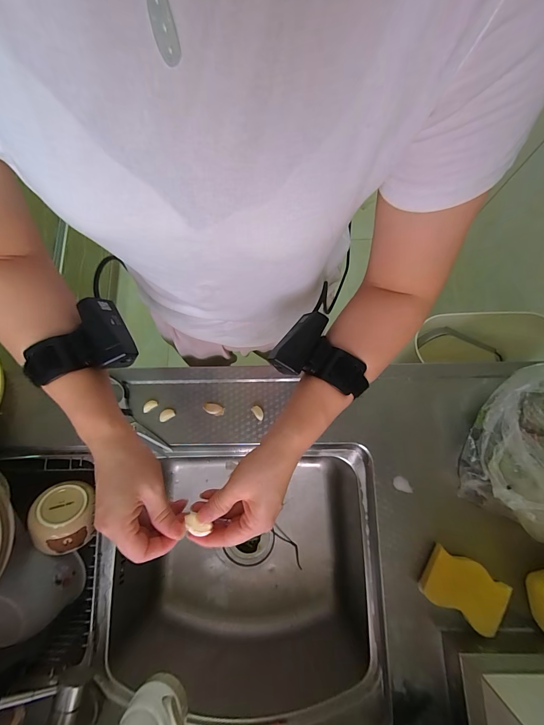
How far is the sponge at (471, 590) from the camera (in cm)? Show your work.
Edges: (426, 564), (504, 615)
Actual span ~ 13.0 cm
Span in pixels = sqrt((504 - 426)**2 + (615 - 564)**2) = 93 px
Focal length ~ 310 px
Distance = focal length * actual span / span in pixels = 310 * 13.0 / 93 = 43.3 cm
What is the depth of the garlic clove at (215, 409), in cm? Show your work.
Edges: (203, 407), (224, 411)
Actual span ~ 3.5 cm
Span in pixels = sqrt((224 - 203)**2 + (411 - 407)**2) = 21 px
Distance = focal length * actual span / span in pixels = 310 * 3.5 / 21 = 51.7 cm
